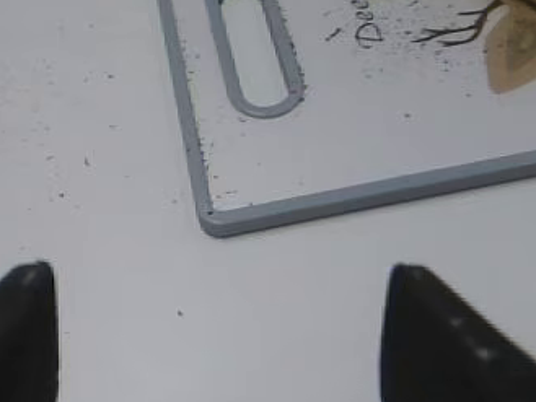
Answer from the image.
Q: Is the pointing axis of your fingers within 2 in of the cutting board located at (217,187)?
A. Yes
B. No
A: B. No
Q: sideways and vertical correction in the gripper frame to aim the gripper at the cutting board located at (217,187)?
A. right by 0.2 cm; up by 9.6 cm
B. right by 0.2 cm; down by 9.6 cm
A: B. right by 0.2 cm; down by 9.6 cm
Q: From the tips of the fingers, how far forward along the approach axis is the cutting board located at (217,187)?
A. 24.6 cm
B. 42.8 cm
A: A. 24.6 cm
